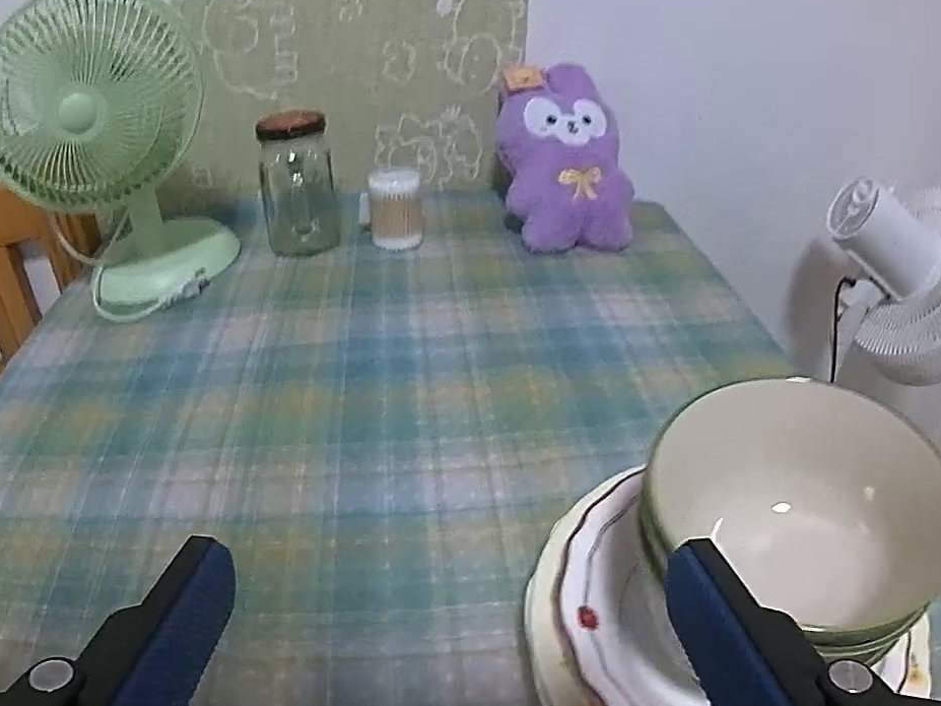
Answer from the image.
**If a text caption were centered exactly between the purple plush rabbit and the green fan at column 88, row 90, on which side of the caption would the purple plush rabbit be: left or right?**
right

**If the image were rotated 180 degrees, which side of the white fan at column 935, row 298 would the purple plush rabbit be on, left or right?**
right

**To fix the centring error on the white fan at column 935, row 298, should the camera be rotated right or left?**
right

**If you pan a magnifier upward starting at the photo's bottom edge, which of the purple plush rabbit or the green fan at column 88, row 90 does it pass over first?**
the purple plush rabbit

